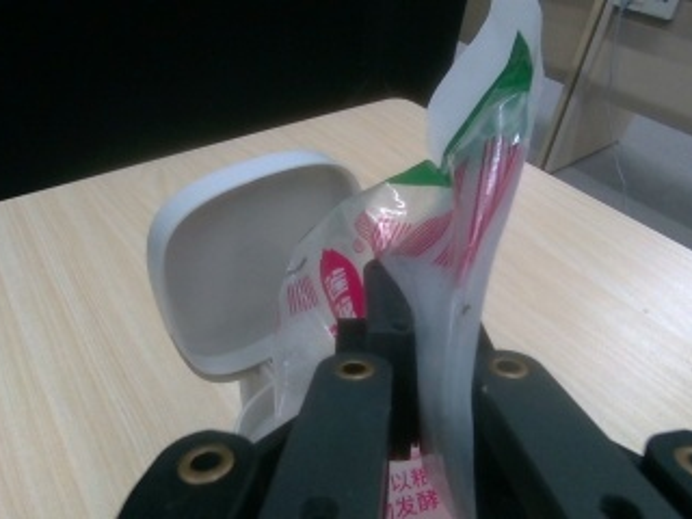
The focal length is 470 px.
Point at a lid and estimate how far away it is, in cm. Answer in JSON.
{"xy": [230, 225], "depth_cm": 13.9}
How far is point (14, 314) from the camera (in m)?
0.312
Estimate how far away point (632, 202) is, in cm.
175.2
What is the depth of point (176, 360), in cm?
29.5
